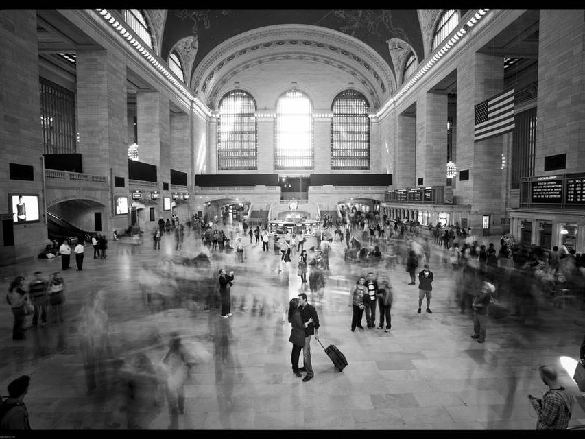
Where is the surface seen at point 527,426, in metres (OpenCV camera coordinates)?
(2.60, 2.29, 3.70)

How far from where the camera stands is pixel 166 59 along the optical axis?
92.6ft

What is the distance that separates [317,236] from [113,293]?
10.6m

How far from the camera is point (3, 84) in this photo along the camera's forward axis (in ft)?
42.6

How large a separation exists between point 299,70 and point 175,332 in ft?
136

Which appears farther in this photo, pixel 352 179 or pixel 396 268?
pixel 352 179

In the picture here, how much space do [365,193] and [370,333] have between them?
32.5 m

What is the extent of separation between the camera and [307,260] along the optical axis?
1161 centimetres

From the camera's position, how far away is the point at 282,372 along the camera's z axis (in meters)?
4.84

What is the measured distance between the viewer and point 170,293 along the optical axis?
8.94m

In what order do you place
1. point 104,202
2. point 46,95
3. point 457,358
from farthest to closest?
1. point 46,95
2. point 104,202
3. point 457,358

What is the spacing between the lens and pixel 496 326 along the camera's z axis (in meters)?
6.48

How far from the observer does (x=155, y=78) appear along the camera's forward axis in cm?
2672

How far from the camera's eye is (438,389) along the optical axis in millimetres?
4345

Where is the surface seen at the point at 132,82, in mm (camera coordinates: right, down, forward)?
(-11847, -10121, 25760)

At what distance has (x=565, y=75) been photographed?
1369cm

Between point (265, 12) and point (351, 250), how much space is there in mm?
27164

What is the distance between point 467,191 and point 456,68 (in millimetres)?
8439

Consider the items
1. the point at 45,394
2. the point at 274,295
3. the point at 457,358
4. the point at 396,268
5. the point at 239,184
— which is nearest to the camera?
the point at 45,394

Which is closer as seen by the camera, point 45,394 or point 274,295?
point 45,394

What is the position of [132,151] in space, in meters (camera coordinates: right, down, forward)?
(-18.07, -7.73, 39.45)

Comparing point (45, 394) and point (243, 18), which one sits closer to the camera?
point (45, 394)

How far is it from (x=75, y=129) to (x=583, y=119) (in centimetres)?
3591
